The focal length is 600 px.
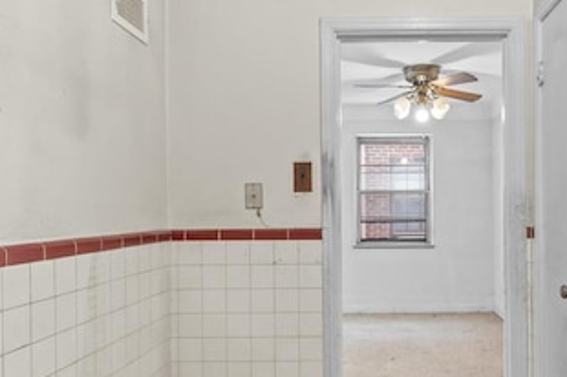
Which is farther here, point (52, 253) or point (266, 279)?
point (266, 279)

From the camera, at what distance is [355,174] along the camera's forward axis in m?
6.50

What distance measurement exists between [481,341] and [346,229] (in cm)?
203

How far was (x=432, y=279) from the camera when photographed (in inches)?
247

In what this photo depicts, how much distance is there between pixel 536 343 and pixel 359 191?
4237 millimetres

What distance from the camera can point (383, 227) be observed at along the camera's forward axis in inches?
257

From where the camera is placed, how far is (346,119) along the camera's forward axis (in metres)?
6.43

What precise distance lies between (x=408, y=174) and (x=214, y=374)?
4.32 meters

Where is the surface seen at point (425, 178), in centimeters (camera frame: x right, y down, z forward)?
(156, -11, 642)

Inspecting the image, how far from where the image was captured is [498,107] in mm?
6003

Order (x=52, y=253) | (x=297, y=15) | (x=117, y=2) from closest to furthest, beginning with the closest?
(x=52, y=253) → (x=117, y=2) → (x=297, y=15)

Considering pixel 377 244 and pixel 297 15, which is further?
pixel 377 244

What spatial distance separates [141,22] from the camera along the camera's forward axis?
2.39 m

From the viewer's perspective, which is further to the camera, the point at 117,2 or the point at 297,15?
the point at 297,15

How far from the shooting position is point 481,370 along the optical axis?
13.2 feet

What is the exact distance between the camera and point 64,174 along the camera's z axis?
1.82 meters

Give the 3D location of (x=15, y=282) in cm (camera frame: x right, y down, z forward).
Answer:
(-64, 23, 156)

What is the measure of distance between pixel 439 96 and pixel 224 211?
252 centimetres

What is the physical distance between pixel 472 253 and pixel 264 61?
4.34 meters

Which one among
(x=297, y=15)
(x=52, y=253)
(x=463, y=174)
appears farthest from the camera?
(x=463, y=174)

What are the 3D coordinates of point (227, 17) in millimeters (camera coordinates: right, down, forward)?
(-222, -723, 2649)

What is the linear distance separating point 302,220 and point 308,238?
0.08 meters

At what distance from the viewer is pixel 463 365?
13.8ft
